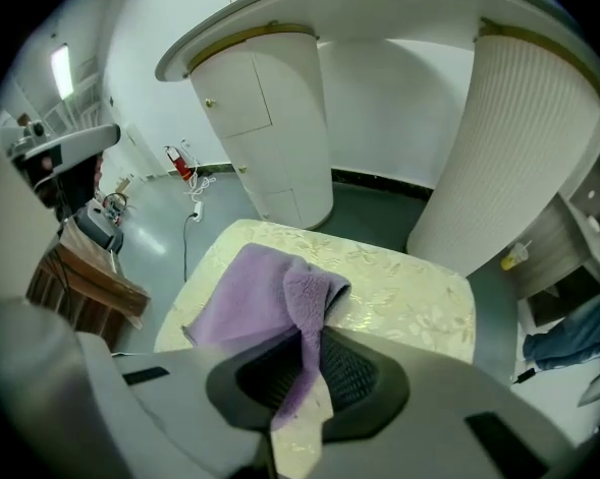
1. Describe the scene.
A gripper is holding a piece of fabric over a pale yellow patterned surface in a room with a grey floor. Behind it is a white counter with rounded supports, and a red fire extinguisher and a white power strip are near the wall. Other equipment is on the left, and part of a person in blue trousers seems to be visible on the right.
2. Determine whether the purple cloth seen at column 306, row 332 is located at a distance greater than 5 centimeters from the camera. (yes/no)
yes
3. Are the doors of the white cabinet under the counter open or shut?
They are shut.
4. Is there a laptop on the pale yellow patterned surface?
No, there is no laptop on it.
5. Depth-wise, the point seen at column 410, row 291 or the surface at column 296, row 221: which comes first?
the point seen at column 410, row 291
